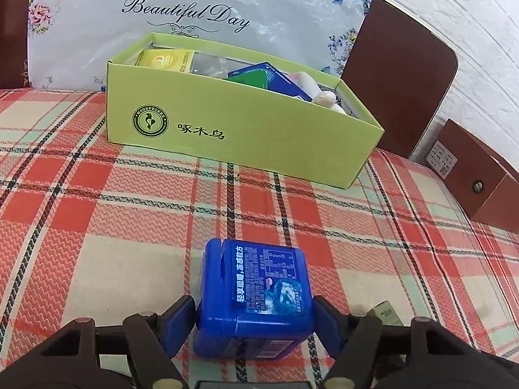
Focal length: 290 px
Considering true physical size, which is larger: the blue container seen at <255, 310> or the green box seen at <253, 127>?

The green box.

For horizontal centring in the photo, must the plaid bedcover seen at <64, 224> travel left or right?

Right.

Toward the plaid bedcover seen at <64, 224>: must the blue container seen at <255, 310> shift left or right in the frame?

Left.

If the blue container seen at <255, 310> stays put, does the green box seen at <253, 127> need a nudge closer to the camera or farther from the camera to meet it?

Closer.

To get to the green box seen at <253, 127> in this view, which way must the plaid bedcover seen at <64, 224> slide, left or right?

Right.

